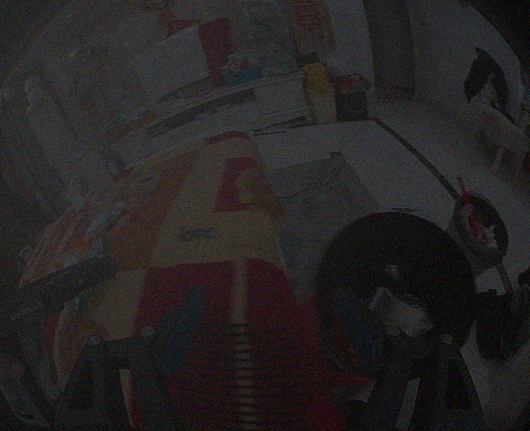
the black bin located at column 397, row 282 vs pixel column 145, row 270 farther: black bin located at column 397, row 282
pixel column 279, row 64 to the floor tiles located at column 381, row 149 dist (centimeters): 101.9
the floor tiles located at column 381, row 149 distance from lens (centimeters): 112.9
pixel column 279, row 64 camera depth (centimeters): 118.5
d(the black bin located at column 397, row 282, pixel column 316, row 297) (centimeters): 19.2
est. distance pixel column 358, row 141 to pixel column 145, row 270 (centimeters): 146.8
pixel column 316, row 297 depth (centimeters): 18.8
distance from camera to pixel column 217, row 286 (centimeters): 19.9
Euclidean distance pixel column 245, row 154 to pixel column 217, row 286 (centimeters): 27.2
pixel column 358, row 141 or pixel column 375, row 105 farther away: pixel column 375, row 105
